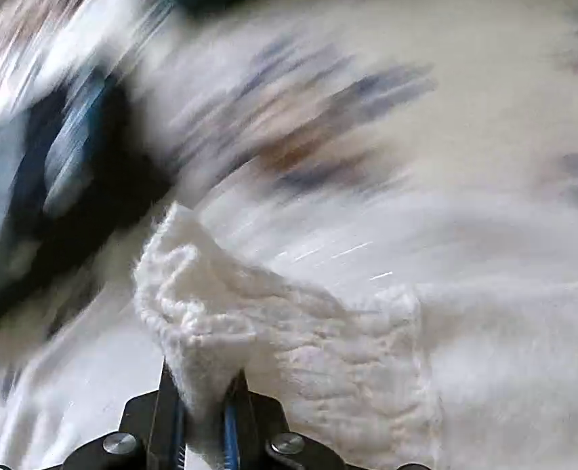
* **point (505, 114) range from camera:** 11.1 in
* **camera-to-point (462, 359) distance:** 9.1 in
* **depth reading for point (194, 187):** 15.3 in
